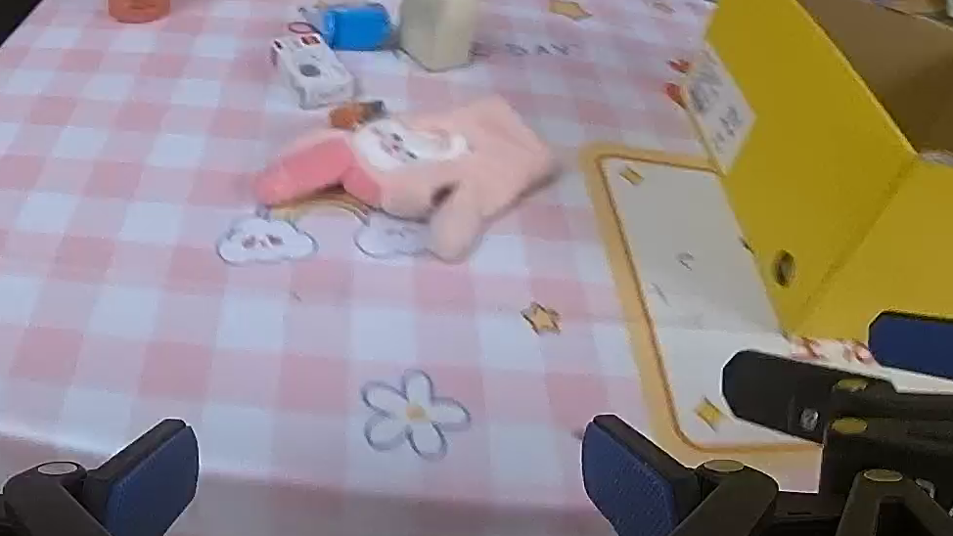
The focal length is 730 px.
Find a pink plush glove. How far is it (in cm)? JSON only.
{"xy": [419, 169], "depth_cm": 34.3}
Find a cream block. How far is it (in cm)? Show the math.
Location: (437, 21)
Edges: (399, 22), (478, 22)
Size in pixels = 478 - 399 = 79 px
Actual size ≈ 5.0 cm
Depth = focal length * actual size / size in pixels = 730 * 5.0 / 79 = 46.2 cm
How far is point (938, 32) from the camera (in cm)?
41.8
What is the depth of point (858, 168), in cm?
28.1
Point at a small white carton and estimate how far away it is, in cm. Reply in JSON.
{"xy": [313, 66], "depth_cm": 40.5}
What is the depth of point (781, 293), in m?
0.339
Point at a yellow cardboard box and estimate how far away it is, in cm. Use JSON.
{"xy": [870, 156], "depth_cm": 27.3}
